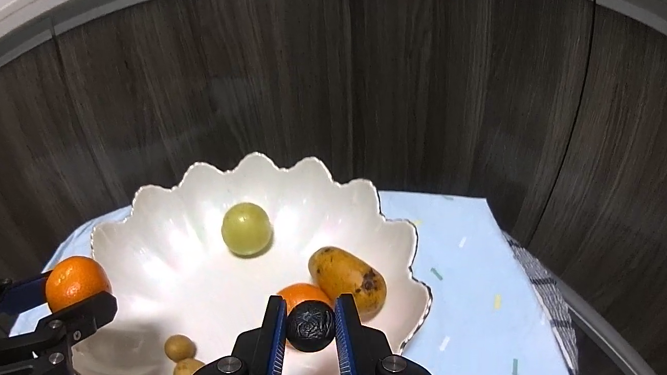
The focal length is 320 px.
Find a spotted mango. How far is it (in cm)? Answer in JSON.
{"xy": [349, 281], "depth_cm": 20.2}
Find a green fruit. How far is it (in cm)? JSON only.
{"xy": [246, 228], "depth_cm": 27.5}
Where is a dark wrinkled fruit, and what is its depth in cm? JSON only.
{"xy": [311, 326], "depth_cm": 10.9}
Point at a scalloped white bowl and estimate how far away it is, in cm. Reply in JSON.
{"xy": [152, 206], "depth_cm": 28.6}
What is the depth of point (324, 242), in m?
0.29
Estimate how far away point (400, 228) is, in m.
0.23
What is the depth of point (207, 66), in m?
0.39
